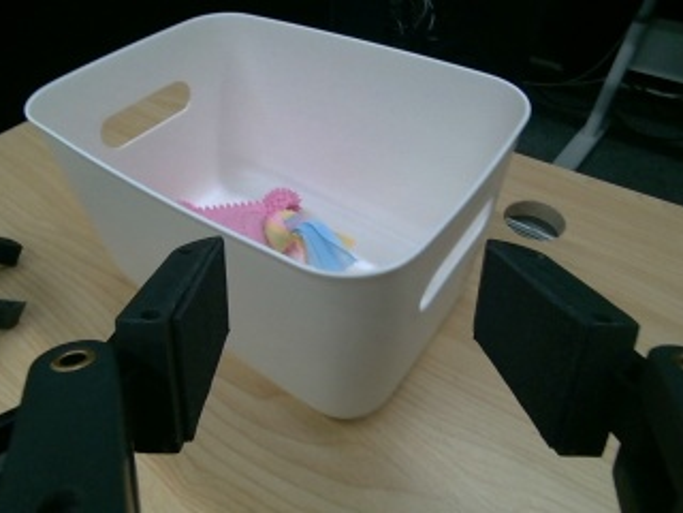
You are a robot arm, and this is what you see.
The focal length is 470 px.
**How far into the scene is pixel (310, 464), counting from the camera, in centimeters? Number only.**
26.5

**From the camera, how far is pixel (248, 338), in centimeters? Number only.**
25.5

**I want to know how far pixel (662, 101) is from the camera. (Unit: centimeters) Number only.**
179.9

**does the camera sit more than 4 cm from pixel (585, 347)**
yes

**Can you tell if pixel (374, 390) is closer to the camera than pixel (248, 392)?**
yes

